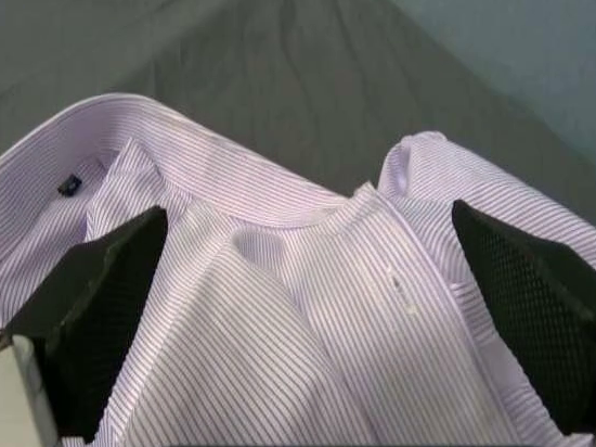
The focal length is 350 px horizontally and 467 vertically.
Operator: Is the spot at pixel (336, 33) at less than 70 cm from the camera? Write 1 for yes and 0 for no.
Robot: 1
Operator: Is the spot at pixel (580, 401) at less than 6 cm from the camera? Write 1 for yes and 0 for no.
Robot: 0
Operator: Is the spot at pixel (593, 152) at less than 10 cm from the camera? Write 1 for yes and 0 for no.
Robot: 0
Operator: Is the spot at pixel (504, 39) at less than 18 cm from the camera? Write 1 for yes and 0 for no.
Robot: 0
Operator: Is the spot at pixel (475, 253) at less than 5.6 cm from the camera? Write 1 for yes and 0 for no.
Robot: 0
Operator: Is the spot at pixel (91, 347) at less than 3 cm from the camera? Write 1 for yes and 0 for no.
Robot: 0
